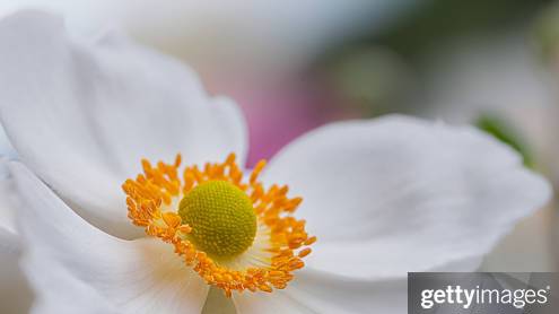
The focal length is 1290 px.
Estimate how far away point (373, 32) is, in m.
0.30
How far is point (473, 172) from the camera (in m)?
0.16
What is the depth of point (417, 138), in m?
0.16
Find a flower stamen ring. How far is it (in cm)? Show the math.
Location: (221, 221)
Opposite edges: (129, 179), (303, 262)
Size in pixels = sqrt((303 - 129)**2 + (262 - 179)**2) = 193 px
True size ~ 2.2 cm
Depth = focal length * true size / size in pixels = 1290 * 2.2 / 193 = 14.7 cm
